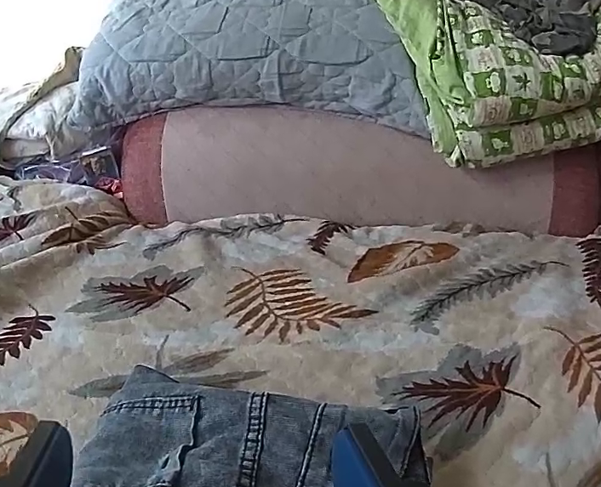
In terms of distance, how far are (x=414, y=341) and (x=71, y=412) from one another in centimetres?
33.0

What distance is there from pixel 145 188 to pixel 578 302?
0.674 meters

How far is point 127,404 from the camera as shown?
1.143 feet

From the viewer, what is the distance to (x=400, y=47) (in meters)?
0.723

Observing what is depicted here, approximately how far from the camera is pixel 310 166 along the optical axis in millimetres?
794

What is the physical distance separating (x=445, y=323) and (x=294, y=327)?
0.160m

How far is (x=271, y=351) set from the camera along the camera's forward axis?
49.8cm

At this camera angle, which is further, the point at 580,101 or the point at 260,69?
the point at 260,69

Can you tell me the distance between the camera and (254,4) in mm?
796

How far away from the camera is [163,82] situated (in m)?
0.789

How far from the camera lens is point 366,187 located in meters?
0.785

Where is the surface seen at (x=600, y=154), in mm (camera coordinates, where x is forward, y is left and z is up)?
(763, -506, 156)

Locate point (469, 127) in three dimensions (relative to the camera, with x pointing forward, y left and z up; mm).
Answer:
(670, -230, 156)

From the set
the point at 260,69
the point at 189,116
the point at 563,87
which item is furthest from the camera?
the point at 189,116

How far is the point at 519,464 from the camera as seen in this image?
352 millimetres

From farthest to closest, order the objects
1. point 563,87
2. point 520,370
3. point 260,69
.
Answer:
1. point 260,69
2. point 563,87
3. point 520,370

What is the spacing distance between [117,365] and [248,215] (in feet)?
1.281

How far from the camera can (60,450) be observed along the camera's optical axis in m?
0.103

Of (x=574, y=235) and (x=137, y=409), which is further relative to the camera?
(x=574, y=235)

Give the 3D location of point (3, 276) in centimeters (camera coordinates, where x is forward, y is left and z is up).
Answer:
(58.6, 37.2, -3.7)

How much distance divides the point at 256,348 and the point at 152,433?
18.4 cm

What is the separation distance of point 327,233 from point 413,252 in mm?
132

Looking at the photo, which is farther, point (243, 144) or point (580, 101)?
point (243, 144)
